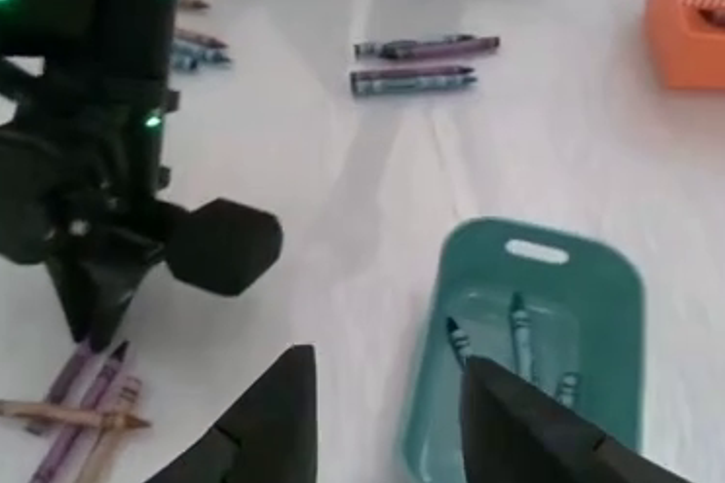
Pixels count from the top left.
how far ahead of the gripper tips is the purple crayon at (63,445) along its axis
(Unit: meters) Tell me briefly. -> The purple crayon at (63,445): 0.183 m.
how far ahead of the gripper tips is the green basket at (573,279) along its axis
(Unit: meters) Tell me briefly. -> The green basket: 0.237 m.
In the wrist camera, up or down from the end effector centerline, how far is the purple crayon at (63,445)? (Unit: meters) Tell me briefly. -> 0.144 m down in the tool frame.
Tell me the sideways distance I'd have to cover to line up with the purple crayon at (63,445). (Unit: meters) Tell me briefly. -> Approximately 0.156 m left.
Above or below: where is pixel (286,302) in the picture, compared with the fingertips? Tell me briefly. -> In the picture, pixel (286,302) is above the fingertips.
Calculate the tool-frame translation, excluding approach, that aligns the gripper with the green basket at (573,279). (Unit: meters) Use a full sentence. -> It's 0.124 m right and 0.070 m down in the gripper's frame.
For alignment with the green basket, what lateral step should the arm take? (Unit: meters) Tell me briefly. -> 0.124 m right.
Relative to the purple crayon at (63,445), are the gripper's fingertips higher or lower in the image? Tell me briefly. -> In the image, the gripper's fingertips appear higher than the purple crayon at (63,445).
